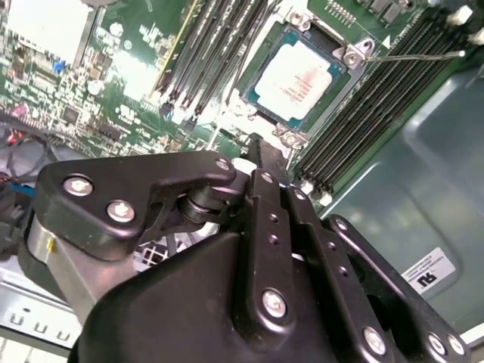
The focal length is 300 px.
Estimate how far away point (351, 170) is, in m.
0.249
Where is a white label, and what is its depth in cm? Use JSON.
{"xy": [426, 271], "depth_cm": 15.6}
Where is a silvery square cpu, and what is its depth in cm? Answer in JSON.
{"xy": [302, 75], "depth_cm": 20.6}
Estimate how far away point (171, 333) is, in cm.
5.6
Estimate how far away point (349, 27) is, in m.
0.196
